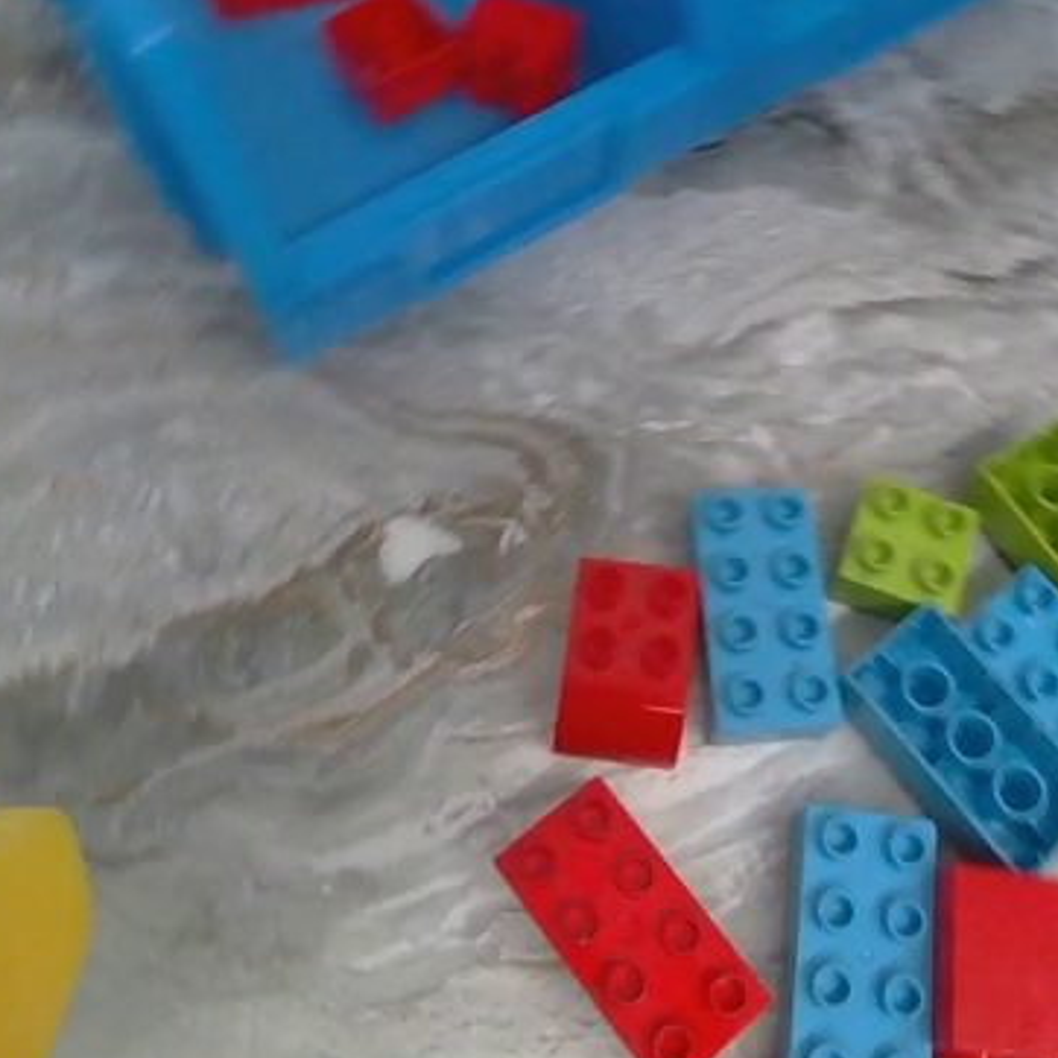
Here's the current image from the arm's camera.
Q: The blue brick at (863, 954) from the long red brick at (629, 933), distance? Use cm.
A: 5.3 centimetres
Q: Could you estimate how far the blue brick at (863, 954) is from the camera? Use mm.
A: 258 millimetres
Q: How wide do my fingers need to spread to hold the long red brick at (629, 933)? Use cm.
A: 3.2 centimetres
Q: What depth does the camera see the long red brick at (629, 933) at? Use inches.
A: 10.1 inches
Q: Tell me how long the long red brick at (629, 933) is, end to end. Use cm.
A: 6.4 centimetres
